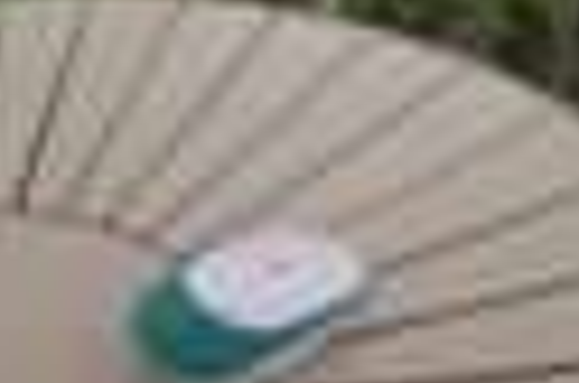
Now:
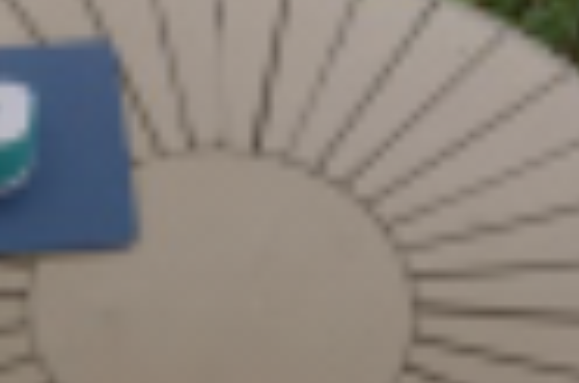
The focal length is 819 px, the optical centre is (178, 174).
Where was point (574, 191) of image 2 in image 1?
[497, 203]
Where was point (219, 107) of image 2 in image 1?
out of view
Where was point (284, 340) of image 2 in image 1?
out of view
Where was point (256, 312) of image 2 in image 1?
out of view
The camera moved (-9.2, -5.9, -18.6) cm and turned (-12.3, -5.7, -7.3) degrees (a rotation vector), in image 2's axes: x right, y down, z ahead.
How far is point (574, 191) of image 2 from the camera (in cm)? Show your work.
Same point in image 1: (497, 203)
Lens distortion: too large to triangulate
Estimated depth: about 57.0 cm
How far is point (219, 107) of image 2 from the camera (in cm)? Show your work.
Same point in image 1: out of view, so can't triangulate
Estimated depth: about 61.7 cm
